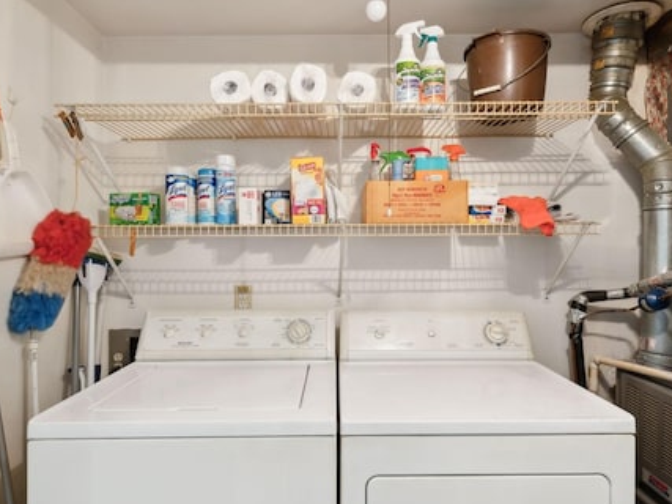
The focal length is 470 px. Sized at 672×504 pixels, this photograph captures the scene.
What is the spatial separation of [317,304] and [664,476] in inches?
52.8

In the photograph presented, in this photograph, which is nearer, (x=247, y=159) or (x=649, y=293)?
(x=649, y=293)

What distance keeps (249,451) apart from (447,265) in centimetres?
123

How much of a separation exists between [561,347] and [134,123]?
2.01 m

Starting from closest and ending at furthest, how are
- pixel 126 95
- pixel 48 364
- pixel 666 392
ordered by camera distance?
pixel 666 392 → pixel 48 364 → pixel 126 95

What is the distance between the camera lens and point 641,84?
203 cm

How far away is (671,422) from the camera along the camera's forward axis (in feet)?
4.54

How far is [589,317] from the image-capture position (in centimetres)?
201

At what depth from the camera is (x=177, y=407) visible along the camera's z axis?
4.06 ft

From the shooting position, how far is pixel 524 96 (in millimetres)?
1689

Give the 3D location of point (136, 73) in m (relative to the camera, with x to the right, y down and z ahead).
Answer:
(-0.86, -0.76, 2.09)

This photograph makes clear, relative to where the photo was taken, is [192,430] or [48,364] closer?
[192,430]

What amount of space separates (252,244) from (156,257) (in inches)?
16.4

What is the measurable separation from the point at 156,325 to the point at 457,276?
1.26 m

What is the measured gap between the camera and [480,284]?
2.03m

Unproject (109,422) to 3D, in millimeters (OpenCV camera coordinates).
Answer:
(-554, 419, 1130)

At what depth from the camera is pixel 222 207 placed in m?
1.77

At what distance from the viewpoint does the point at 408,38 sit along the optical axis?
5.65 ft

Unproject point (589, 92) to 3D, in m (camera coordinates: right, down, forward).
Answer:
(1.06, -0.66, 2.00)

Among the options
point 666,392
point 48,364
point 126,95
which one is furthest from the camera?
point 126,95

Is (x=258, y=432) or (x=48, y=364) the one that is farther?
(x=48, y=364)

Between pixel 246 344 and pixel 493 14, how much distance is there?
1619mm

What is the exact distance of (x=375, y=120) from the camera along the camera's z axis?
189 cm
